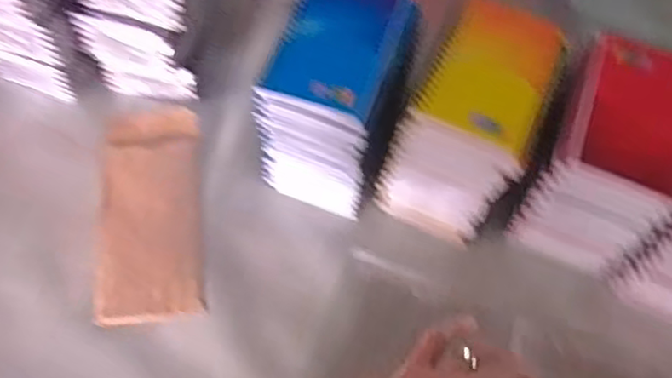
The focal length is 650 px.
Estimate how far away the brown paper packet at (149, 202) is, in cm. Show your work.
Opposite edges: (142, 108), (147, 323)
Physical span ≈ 19.6 cm
Span in pixels = sqrt((147 - 142)^2 + (323 - 108)^2) = 215 px
Distance = focal length * physical span / span in pixels = 650 * 19.6 / 215 = 59.3 cm
